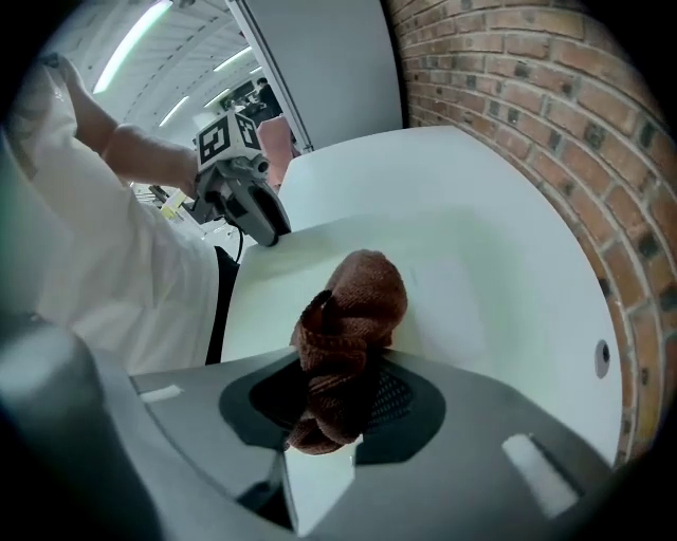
Prompt: Depth estimate for the point at column 291, row 173, please.
Response: Depth: 44.0 centimeters.

Prompt: Could you check which is nearer to the camera, the point at column 346, row 322 or the point at column 206, row 184?
Response: The point at column 346, row 322 is closest.

Prompt: Check which of the point at column 274, row 246 and the point at column 318, row 179 is farther from the camera.
Response: It would be the point at column 318, row 179.

Prompt: Depth-wise, the point at column 438, row 320 or the point at column 285, row 155: which comes first?
Response: That's the point at column 438, row 320.

Prompt: Give me the direct distance from the point at column 274, row 246 to the point at column 346, row 322.
Response: Straight line: 15.5 centimeters.

